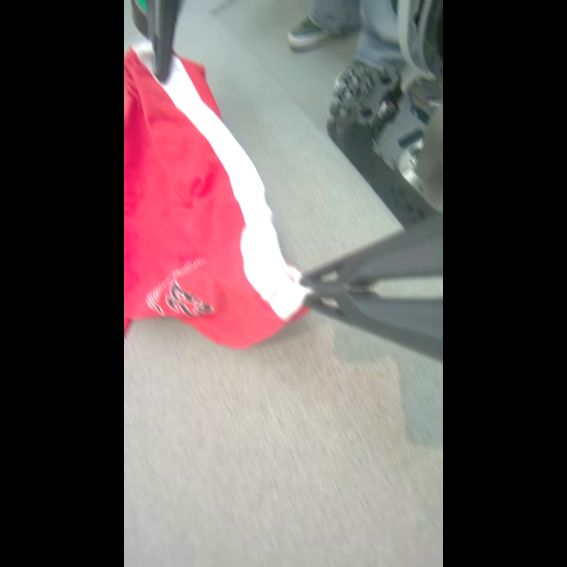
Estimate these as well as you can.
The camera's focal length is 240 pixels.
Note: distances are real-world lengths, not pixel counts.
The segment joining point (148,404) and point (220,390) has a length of 0.078m.
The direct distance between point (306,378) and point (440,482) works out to 0.120m.
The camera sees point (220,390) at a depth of 0.222m.
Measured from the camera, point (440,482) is 0.168m away.
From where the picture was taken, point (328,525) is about 0.172m away.
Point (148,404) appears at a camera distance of 0.236m.
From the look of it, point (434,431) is 0.180m from the camera.
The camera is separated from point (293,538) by 0.174m.
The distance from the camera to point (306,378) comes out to 0.211m.
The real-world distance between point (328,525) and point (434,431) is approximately 0.106m.
